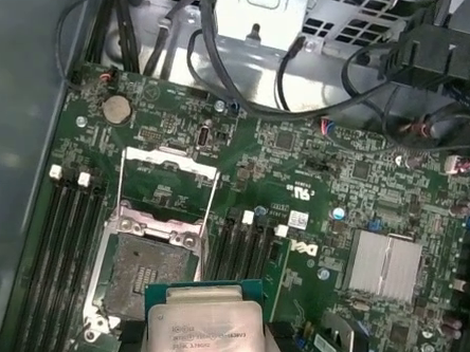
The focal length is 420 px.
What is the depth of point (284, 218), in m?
0.299
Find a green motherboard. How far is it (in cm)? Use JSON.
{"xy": [348, 234], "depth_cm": 29.7}
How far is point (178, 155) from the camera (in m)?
0.303
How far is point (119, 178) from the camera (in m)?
0.303
